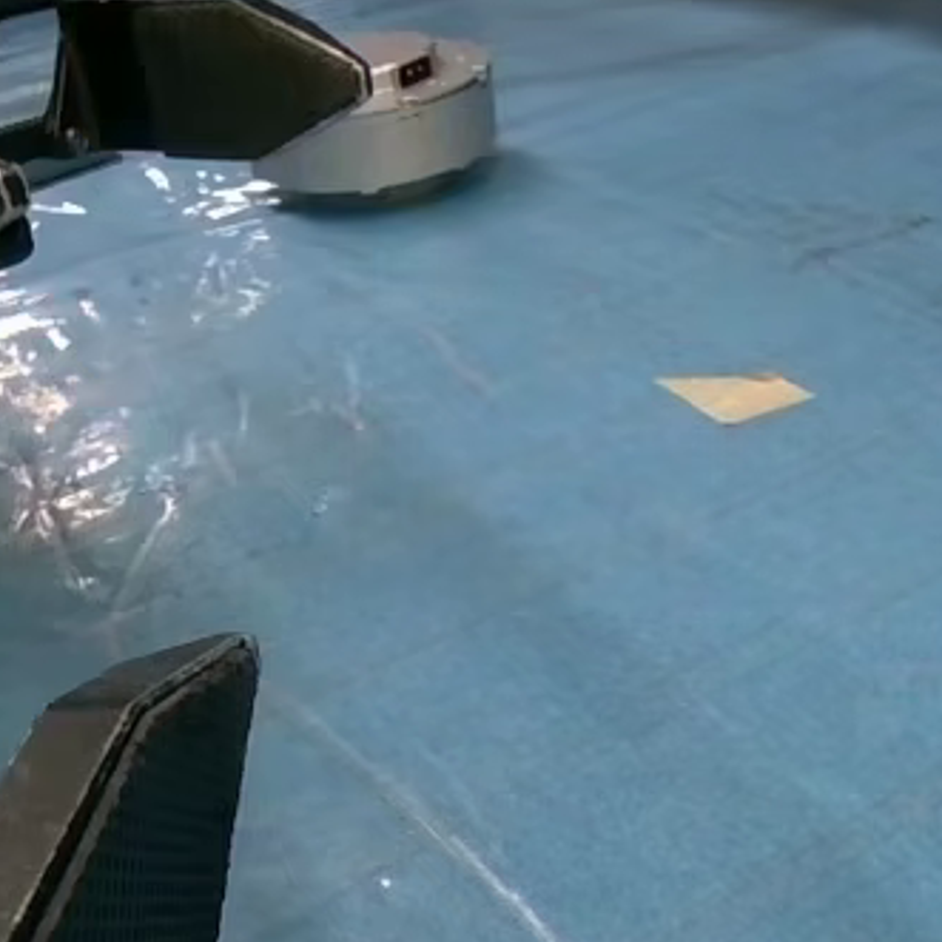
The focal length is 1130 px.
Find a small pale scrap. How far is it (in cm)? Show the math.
Position in the image: (766, 394)
Endpoints: (685, 400), (813, 395)
Apparent size = sqrt((813 - 685)^2 + (400 - 395)^2) = 128 px
Physical size ≈ 3.0 cm
Depth = focal length * physical size / apparent size = 1130 * 3.0 / 128 = 26.5 cm
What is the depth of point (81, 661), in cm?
21.7
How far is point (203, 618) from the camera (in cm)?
22.3
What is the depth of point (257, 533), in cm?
24.6
